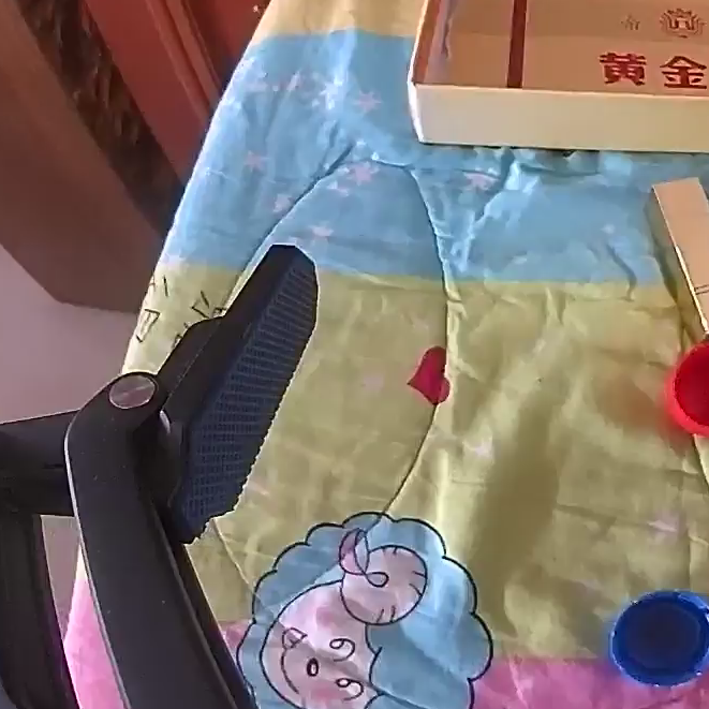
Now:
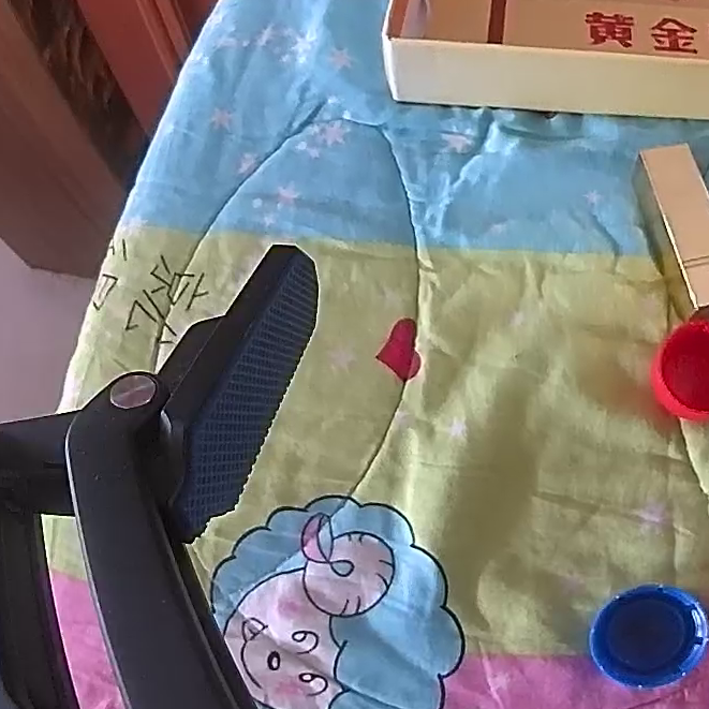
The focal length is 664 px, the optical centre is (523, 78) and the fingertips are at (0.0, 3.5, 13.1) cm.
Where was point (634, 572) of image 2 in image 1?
[650, 579]
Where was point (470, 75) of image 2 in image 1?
[491, 116]
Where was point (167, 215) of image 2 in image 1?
[206, 253]
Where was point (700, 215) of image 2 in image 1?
out of view
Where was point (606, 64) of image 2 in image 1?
[620, 103]
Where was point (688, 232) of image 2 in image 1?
[699, 260]
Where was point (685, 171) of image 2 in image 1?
[696, 202]
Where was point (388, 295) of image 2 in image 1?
[417, 324]
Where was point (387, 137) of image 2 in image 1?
[414, 177]
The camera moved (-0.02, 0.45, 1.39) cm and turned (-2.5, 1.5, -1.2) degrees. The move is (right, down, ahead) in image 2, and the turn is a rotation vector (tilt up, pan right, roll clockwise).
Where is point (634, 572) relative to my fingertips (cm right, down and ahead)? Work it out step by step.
In image 1: (650, 579)
Lens distortion: too large to triangulate
Depth ≈ 14.2 cm
Right of the camera ≈ 3.0 cm
Down from the camera ≈ 13.5 cm
Offset = (right, down, depth) - fingertips = (3.0, 13.5, 14.2) - (0.0, 3.5, 13.1) = (3.0, 10.0, 1.1) cm
Would the fingertips close on that exact spot? no
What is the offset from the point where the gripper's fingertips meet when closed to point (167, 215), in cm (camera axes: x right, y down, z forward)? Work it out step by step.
In image 1: (206, 253)
Lens distortion: too large to triangulate
Depth ≈ 21.1 cm
Right of the camera ≈ -12.8 cm
Down from the camera ≈ 4.9 cm
Offset = (right, down, depth) - fingertips = (-12.8, 4.9, 21.1) - (0.0, 3.5, 13.1) = (-12.8, 1.4, 8.0) cm
Would the fingertips close on that exact spot? no
